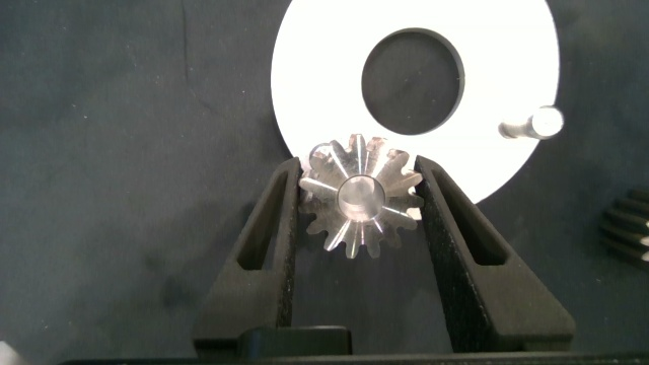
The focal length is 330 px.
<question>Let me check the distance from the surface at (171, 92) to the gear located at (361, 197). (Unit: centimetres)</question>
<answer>Approx. 11.9cm.</answer>
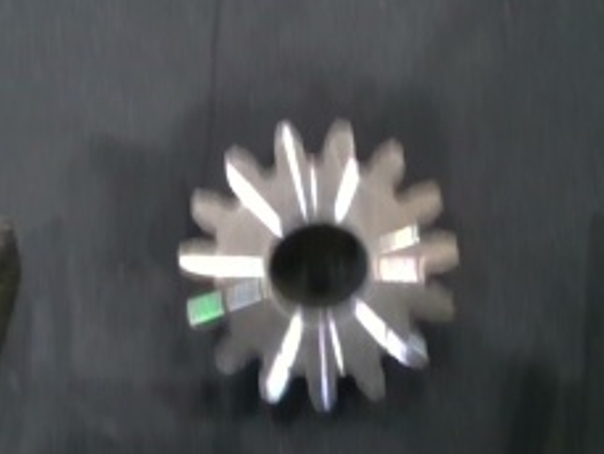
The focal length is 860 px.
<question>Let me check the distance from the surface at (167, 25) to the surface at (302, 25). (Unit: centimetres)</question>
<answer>Approx. 2.3cm.</answer>
